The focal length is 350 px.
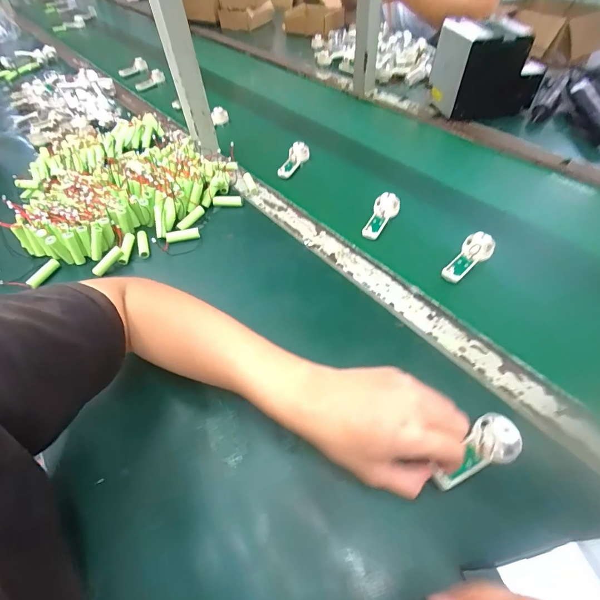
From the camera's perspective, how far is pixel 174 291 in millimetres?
382

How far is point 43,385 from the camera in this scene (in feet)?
0.811

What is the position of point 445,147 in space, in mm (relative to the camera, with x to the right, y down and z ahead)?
(319, -334, 763)

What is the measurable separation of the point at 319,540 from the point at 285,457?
7.3 cm

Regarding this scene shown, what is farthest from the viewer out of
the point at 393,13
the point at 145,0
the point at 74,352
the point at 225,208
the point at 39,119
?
the point at 145,0

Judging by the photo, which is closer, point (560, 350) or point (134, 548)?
point (134, 548)

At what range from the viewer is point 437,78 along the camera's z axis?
762 millimetres

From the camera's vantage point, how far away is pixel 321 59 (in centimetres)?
103.1

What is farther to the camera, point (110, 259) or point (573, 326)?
point (573, 326)

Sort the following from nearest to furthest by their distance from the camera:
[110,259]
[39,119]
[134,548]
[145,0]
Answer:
[134,548] < [110,259] < [39,119] < [145,0]

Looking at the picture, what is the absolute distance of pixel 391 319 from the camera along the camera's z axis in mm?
431

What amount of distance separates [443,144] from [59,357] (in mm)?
801

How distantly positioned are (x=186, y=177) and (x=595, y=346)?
73.3 centimetres

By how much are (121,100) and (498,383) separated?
108.4 cm

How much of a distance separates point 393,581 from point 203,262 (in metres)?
0.426

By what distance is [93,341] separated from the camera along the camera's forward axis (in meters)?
0.288

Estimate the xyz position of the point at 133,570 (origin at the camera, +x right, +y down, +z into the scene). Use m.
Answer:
(-0.144, 0.235, 0.303)

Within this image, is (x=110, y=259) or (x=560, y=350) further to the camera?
(x=560, y=350)

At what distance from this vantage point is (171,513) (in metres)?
0.324

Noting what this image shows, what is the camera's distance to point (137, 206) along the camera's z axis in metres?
0.535

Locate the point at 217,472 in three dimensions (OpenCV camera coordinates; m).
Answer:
(-0.080, 0.168, 0.339)

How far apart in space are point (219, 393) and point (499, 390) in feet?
0.973

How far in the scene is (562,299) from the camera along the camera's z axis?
0.615m
